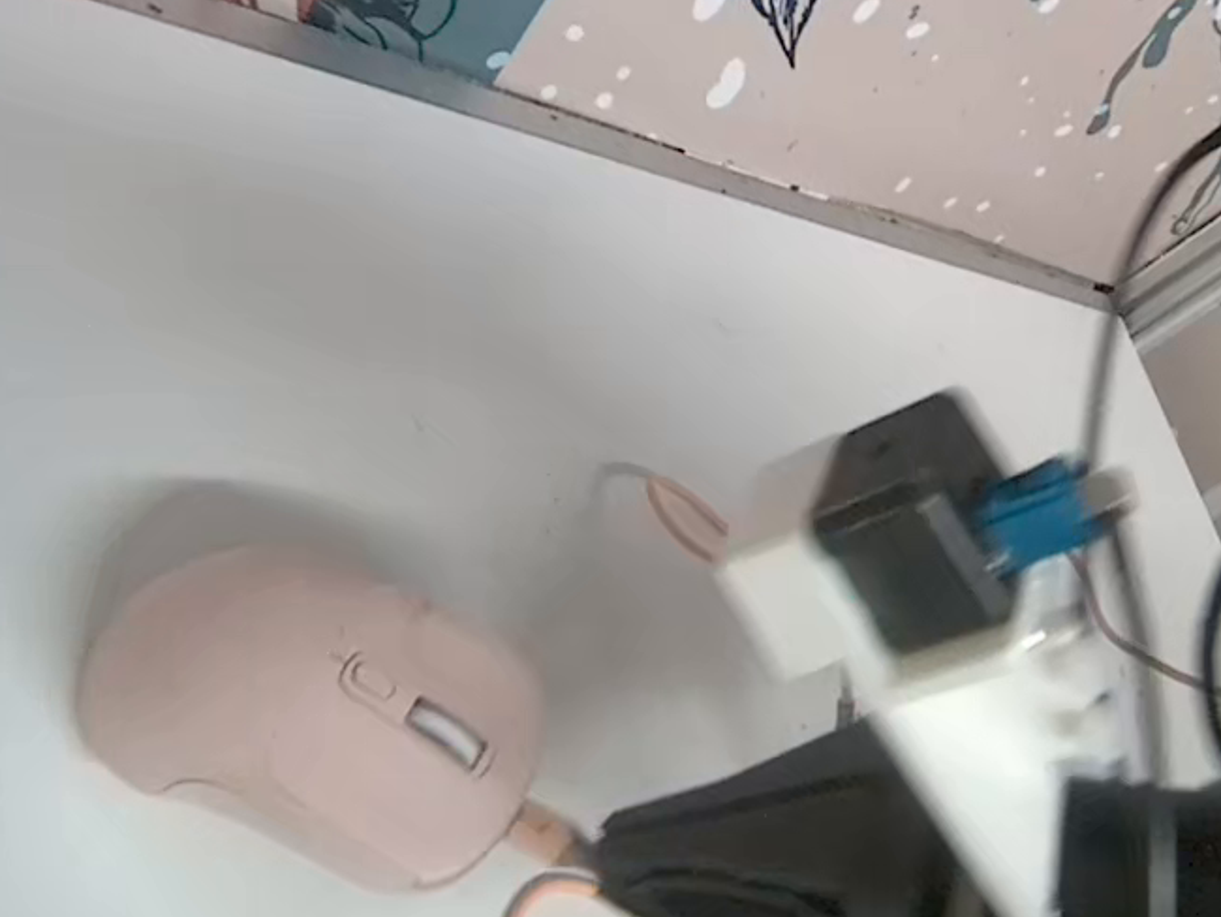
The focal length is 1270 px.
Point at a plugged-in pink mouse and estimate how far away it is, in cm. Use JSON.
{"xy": [292, 694], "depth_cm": 27.4}
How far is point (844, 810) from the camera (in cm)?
26.1
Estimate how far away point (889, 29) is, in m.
0.634
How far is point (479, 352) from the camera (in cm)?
44.9
